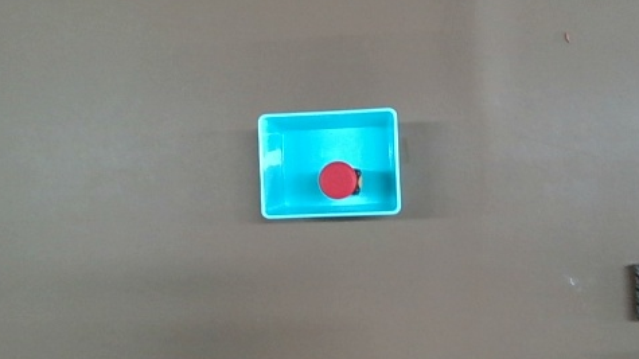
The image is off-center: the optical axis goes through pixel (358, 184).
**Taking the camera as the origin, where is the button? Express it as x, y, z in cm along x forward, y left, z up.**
(52.5, 2.1, 0.4)

